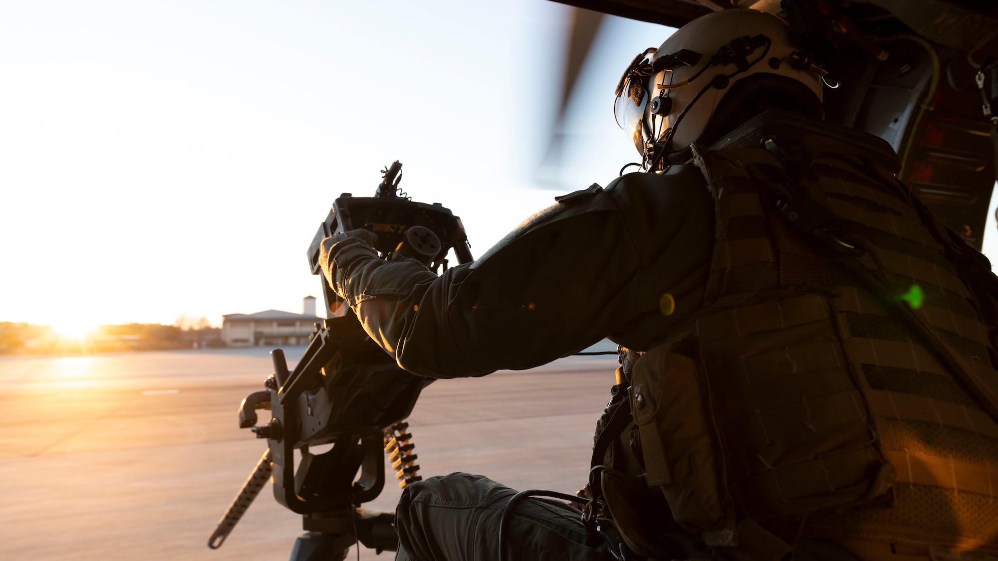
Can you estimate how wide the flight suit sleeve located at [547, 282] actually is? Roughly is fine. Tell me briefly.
17 centimetres or so.

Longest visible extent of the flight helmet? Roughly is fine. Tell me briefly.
It's about 32 centimetres long.

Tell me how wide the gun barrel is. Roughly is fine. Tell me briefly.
Something like 4 centimetres.

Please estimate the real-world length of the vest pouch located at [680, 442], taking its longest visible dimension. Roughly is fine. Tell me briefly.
Around 23 centimetres, longest side.

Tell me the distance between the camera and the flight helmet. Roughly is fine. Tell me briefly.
Close to 128 centimetres.

